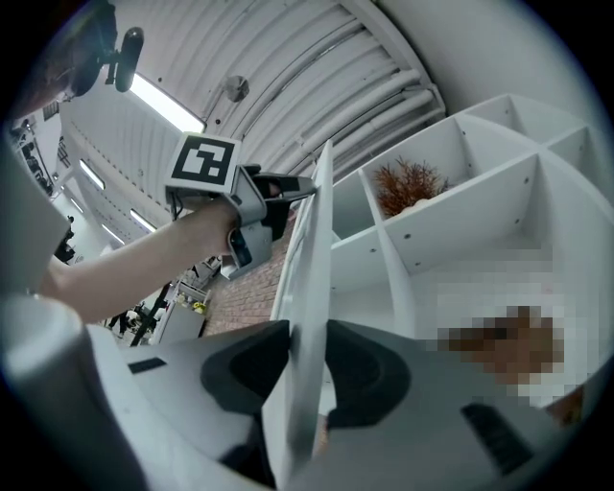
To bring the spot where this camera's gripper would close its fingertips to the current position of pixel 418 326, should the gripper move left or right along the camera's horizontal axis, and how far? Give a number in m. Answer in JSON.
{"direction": "right", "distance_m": 0.297}

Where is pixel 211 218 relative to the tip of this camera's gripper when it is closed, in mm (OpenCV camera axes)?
(-96, -84, 32)

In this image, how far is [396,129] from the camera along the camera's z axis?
2.478 ft

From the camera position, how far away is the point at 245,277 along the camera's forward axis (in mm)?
1585

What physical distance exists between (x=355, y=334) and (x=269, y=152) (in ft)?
5.55

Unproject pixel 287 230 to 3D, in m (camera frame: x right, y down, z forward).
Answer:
(-0.205, -0.163, 1.468)

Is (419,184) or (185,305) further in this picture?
(185,305)

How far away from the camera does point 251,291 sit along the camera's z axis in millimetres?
1265

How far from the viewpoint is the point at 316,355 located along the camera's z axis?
0.313 feet

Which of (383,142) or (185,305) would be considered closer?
(383,142)

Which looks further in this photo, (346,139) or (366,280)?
(346,139)

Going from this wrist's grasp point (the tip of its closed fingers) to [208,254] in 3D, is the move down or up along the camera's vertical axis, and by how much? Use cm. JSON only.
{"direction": "up", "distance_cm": 4.4}

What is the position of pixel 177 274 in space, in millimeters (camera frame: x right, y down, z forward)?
(-148, 32, 130)

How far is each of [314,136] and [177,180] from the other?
1.08 m

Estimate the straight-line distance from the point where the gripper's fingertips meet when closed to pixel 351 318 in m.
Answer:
0.42

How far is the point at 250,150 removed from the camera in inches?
52.35

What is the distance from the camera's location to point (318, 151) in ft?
3.31

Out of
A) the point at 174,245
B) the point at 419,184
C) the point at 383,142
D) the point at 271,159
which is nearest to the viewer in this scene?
the point at 174,245

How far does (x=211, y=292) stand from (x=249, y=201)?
3268 mm

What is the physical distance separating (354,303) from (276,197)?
442 mm

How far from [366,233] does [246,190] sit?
24.7 centimetres

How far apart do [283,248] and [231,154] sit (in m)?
1.18

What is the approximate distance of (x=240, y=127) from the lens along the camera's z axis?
3.742 ft

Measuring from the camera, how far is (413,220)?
0.24m

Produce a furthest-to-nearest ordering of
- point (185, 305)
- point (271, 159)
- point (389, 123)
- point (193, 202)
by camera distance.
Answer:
point (185, 305) → point (271, 159) → point (389, 123) → point (193, 202)

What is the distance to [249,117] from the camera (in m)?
1.07

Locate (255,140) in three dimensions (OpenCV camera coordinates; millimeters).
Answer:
(-530, -1090, 1248)
